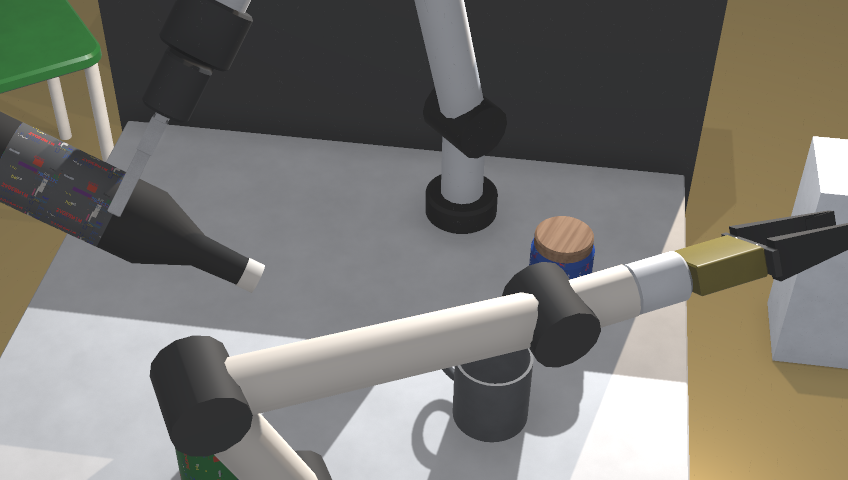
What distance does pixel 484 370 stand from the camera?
50.93 inches

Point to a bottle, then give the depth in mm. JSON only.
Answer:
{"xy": [87, 197], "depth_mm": 1144}

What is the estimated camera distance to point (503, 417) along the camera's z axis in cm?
123.2

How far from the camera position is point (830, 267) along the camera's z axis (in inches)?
90.71

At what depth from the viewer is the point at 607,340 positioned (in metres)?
1.36

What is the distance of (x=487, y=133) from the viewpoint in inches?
55.42

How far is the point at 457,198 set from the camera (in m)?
1.47

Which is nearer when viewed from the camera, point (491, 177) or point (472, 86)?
point (472, 86)

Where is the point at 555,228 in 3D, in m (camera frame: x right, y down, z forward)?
(0.139, -0.012, 1.324)

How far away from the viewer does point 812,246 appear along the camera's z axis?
40.56 inches

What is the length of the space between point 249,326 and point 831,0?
8.678 feet

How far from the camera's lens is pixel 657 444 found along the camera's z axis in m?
1.26

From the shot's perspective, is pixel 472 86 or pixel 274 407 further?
pixel 472 86

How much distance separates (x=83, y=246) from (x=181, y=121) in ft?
1.35

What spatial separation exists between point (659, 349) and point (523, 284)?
1.292ft

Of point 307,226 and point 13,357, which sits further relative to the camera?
point 307,226

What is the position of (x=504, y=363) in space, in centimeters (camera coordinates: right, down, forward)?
(8.3, 12.7, 128.3)

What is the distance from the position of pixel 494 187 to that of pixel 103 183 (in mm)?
518
